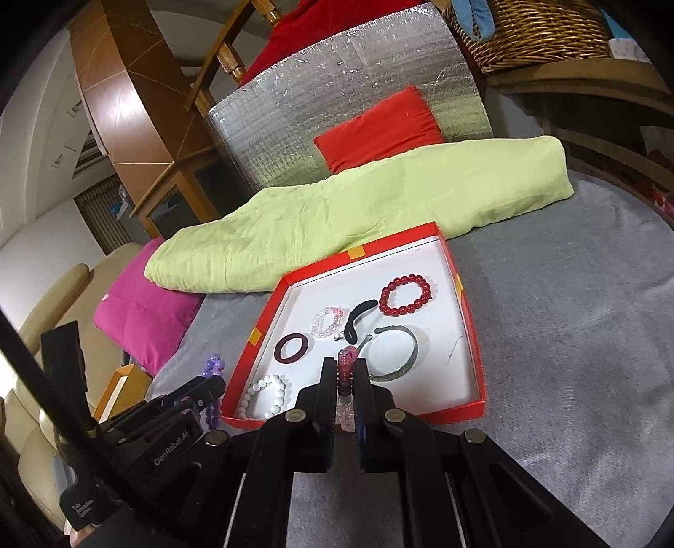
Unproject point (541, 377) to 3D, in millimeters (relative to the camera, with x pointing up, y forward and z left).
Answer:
(-63, 151, -157)

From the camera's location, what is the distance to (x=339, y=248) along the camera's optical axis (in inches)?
15.99

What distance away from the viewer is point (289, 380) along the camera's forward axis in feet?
0.902

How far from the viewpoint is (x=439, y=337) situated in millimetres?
230

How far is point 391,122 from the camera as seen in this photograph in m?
0.678

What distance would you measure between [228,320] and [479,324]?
43.4 cm

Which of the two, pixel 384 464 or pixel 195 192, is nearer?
pixel 384 464

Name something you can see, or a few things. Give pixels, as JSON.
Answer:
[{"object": "pink-and-clear bead bracelet", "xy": [346, 380]}]

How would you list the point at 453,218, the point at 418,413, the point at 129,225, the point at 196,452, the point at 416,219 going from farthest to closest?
the point at 129,225 → the point at 416,219 → the point at 453,218 → the point at 418,413 → the point at 196,452

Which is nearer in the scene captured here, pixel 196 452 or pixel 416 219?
pixel 196 452

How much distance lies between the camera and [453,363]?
202mm

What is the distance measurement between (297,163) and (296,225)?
61.8 cm

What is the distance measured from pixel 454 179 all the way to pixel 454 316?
23.0 centimetres

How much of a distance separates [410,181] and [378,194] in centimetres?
6.0

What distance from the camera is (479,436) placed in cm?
6.4

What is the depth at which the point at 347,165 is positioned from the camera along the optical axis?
31.25 inches

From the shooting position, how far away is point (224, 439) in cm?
6.5

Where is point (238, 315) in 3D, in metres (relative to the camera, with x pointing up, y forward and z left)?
(-0.036, 0.468, 0.198)
